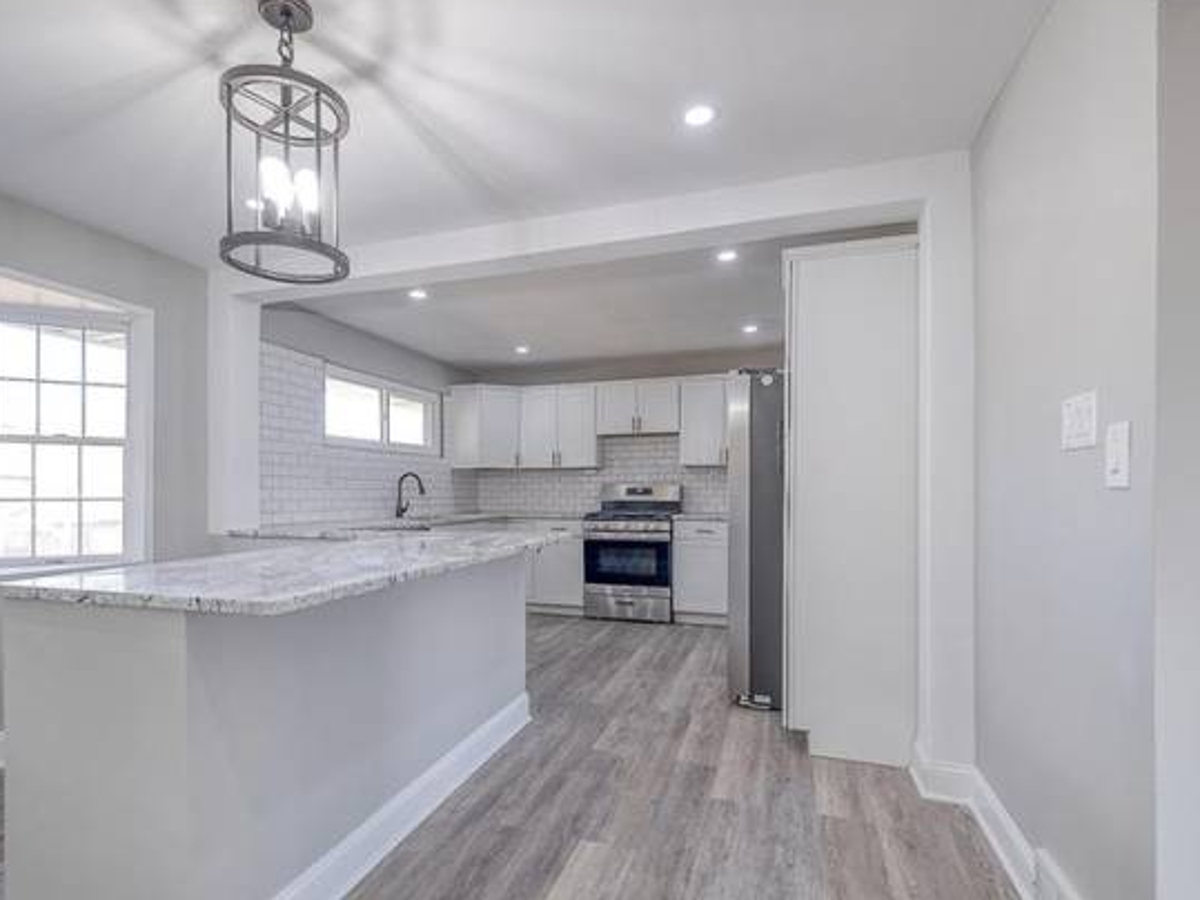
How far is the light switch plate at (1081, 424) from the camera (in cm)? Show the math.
Opposite edges: (1079, 393), (1079, 450)
Physical size ≈ 13.3 cm
Size in the image = 450 − 393 = 57 px
Focal length ≈ 640 px
Distance = focal length × physical size / size in the image = 640 × 13.3 / 57 = 149.3 cm
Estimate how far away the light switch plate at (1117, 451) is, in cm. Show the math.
Opposite edges: (1117, 421), (1117, 489)
Physical size ≈ 14.1 cm
Size in the image = 489 − 421 = 68 px
Distance = focal length × physical size / size in the image = 640 × 14.1 / 68 = 132.7 cm
